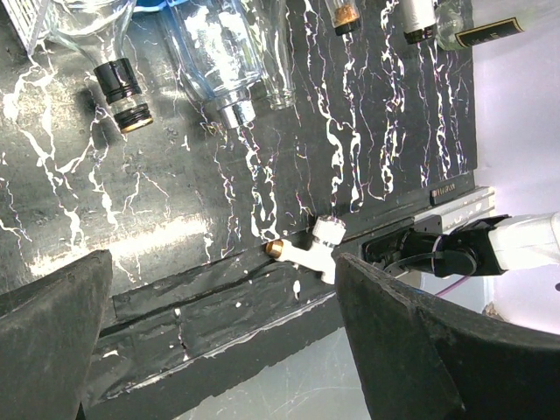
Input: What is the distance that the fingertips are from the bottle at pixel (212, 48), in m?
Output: 0.237 m
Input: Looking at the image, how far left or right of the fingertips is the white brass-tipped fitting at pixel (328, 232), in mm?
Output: 130 mm to the right
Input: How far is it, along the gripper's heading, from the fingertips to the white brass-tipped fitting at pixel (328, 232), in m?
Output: 0.206 m
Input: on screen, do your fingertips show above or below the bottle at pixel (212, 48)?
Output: below
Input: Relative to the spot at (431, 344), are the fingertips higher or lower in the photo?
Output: higher
